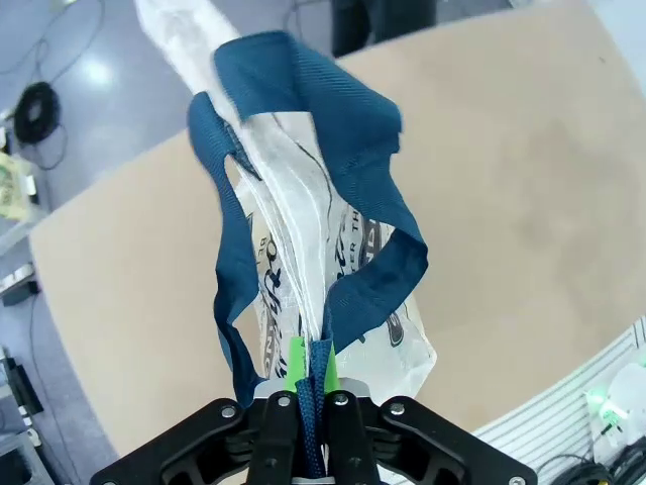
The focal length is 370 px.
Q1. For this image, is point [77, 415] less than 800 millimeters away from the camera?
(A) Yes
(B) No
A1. B

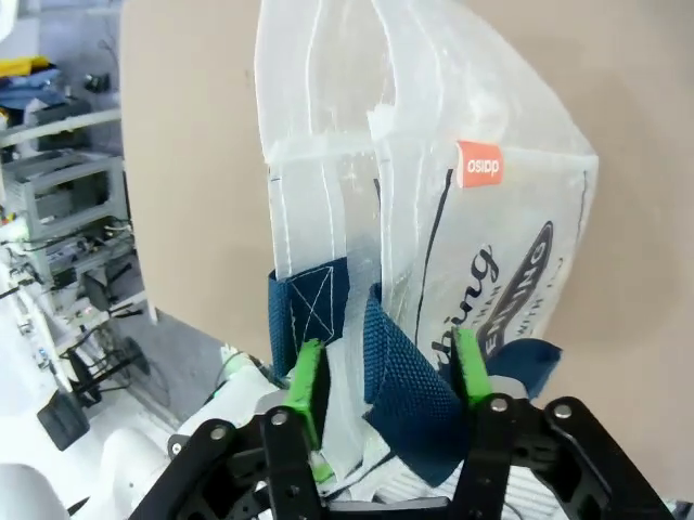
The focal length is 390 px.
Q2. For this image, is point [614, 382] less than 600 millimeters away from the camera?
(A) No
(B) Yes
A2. B

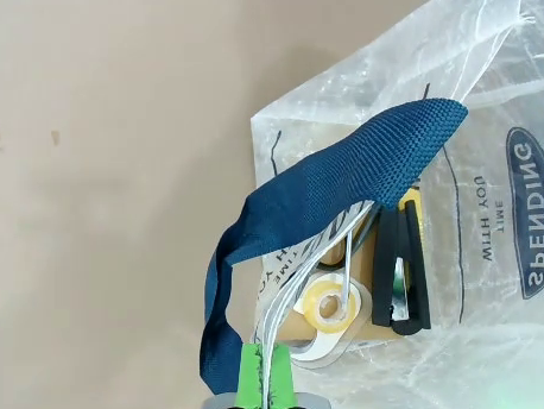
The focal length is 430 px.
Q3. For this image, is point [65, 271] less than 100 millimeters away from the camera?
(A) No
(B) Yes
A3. A

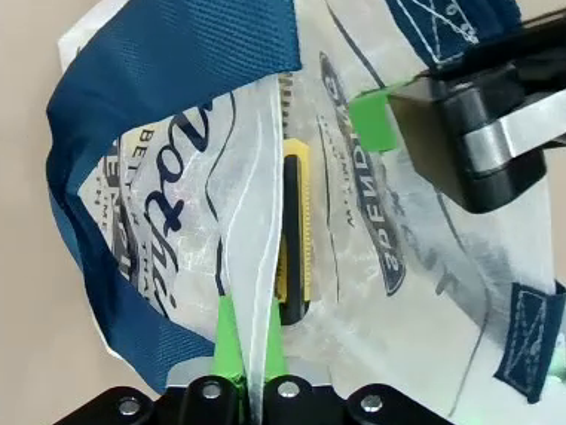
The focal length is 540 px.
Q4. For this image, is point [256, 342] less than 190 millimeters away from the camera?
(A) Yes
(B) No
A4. A

